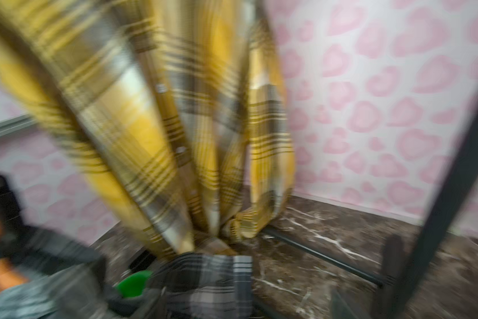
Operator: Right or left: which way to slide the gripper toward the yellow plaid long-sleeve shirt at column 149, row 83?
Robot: left
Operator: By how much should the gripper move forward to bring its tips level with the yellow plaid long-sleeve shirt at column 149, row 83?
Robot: 0.239 m
